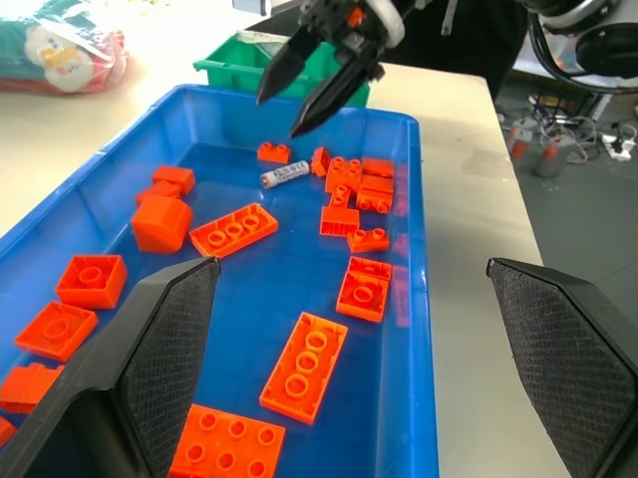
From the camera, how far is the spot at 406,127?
34.6 cm
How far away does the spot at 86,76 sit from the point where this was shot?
43.5 cm
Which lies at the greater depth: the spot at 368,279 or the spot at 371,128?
the spot at 371,128
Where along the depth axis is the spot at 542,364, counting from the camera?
7.9 cm
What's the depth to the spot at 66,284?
22.5 cm
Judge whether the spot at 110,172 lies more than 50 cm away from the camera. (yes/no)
no
